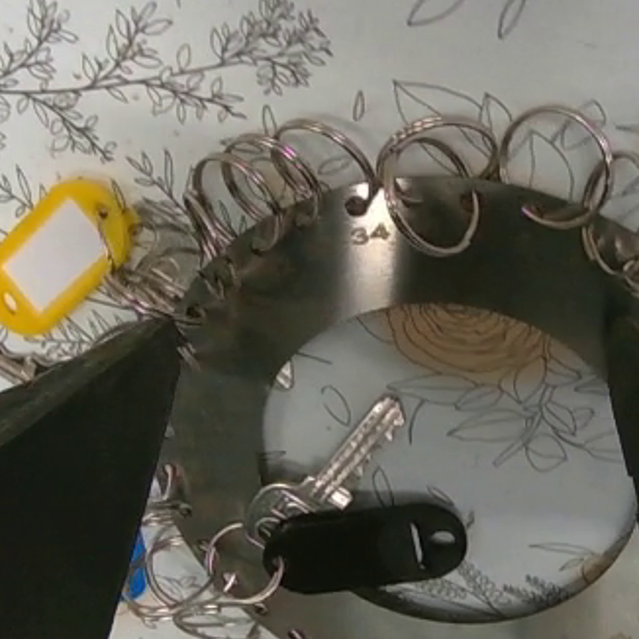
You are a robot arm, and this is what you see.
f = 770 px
If this photo were rotated 90 degrees counterclockwise, would the black key at pixel (353, 549) be below or above the yellow tag at pixel (53, 259)?
=> above
If this photo were rotated 90 degrees clockwise, would the black key at pixel (353, 549) end up above or below the yellow tag at pixel (53, 259)?
=> below
